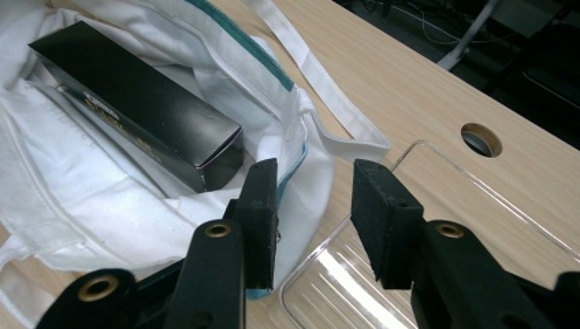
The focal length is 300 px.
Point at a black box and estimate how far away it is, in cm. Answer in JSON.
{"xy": [186, 135], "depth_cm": 21.4}
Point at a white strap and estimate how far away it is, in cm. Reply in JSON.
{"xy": [363, 130], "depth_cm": 31.0}
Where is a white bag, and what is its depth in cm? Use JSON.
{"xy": [97, 210], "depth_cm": 20.6}
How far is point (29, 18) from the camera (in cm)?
27.5
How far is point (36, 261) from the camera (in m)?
0.206
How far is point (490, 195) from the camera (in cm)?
30.0
